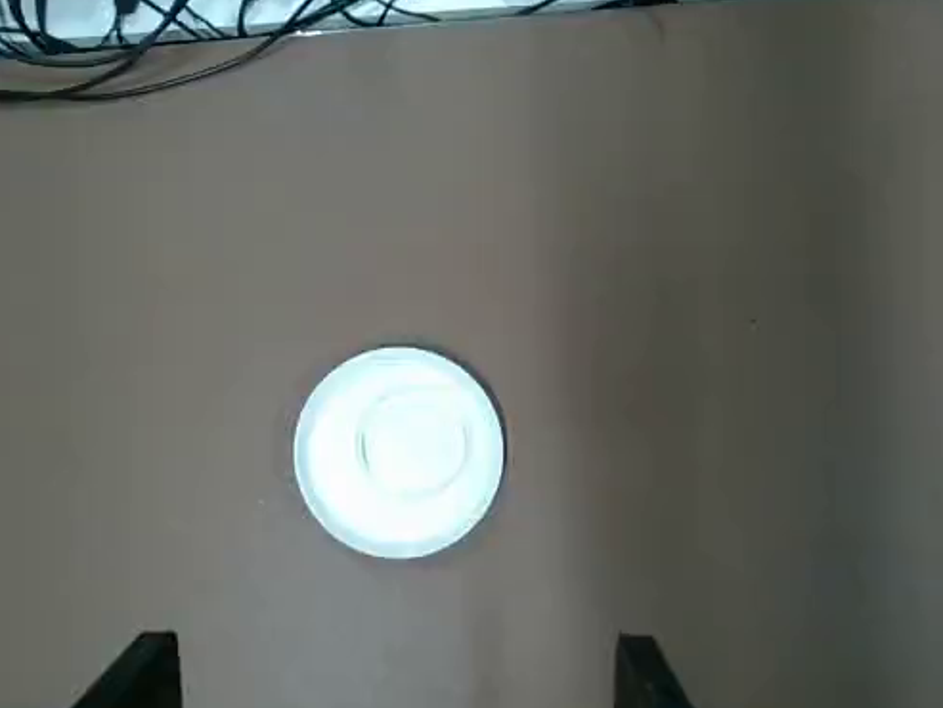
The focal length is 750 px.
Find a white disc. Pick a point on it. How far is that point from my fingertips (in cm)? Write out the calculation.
Where the fingertips would meet: pixel (402, 647), depth: about 15.6 cm
White disc: pixel (396, 439), depth: about 66.5 cm
Forward = object depth - fingertip depth = 66.5 - 15.6 = 50.9 cm
Right of the fingertips: about -3.1 cm
Down from the fingertips: about -2.2 cm
Distance = sqrt(forward^2 + right^2 + down^2) = sqrt(50.9^2 + (-3.1)^2 + (-2.2)^2) = 51.0 cm
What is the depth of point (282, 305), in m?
0.679
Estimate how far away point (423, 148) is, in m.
0.681
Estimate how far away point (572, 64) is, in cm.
67.9
